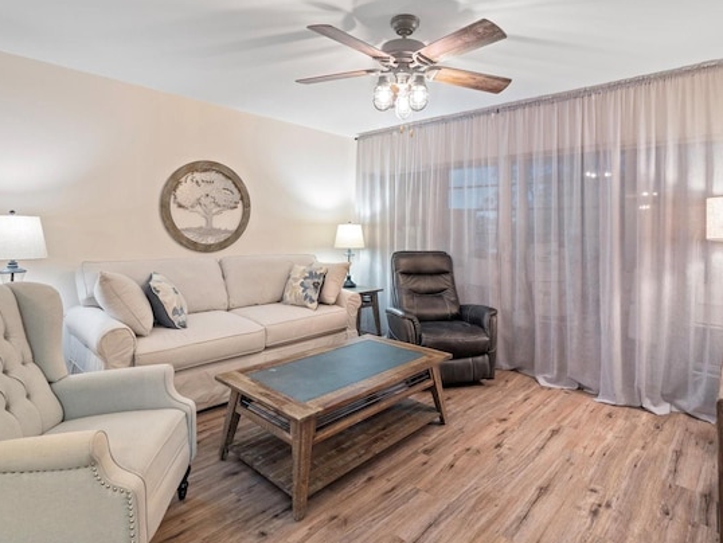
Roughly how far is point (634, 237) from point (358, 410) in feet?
7.73

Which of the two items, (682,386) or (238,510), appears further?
(682,386)

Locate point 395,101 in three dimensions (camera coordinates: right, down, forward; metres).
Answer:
(0.19, -0.93, 2.11)

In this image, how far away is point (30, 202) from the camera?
290 cm

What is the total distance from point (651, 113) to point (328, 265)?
2889 mm

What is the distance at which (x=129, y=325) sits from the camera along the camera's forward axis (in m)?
2.68

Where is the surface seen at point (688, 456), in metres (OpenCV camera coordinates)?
(1.85, 1.04, 2.22)

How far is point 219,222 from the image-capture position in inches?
152

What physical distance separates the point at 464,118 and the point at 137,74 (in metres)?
2.79

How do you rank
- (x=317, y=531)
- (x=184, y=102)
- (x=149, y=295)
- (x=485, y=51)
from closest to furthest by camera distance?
(x=317, y=531)
(x=485, y=51)
(x=149, y=295)
(x=184, y=102)

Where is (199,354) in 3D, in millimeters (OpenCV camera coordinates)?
(-1081, 547, 2757)

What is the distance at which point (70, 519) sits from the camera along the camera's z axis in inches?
51.2

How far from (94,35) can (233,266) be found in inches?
77.9

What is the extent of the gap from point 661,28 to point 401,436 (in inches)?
107

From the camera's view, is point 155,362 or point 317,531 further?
point 155,362

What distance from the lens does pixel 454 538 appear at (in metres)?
1.70

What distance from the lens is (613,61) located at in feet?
8.17

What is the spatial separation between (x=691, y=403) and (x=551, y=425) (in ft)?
3.31

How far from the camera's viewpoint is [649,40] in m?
2.21

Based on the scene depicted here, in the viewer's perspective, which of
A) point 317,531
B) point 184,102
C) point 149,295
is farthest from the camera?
point 184,102

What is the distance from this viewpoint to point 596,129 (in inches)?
117

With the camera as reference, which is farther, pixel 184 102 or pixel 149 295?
pixel 184 102

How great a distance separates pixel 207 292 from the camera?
3506 mm
